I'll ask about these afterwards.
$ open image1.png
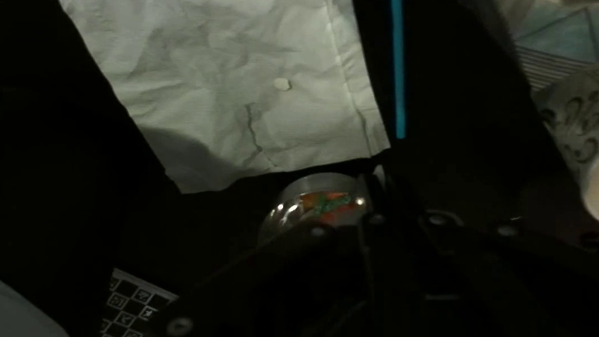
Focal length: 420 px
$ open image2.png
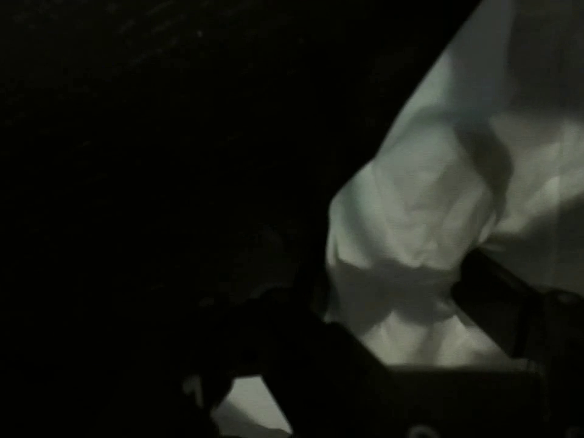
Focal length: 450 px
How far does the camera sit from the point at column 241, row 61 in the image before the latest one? 12.3 inches or so.
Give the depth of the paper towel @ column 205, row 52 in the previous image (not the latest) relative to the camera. Roughly 12.2 inches.
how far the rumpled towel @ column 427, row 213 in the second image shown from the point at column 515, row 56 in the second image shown Estimated: 1.9 inches.
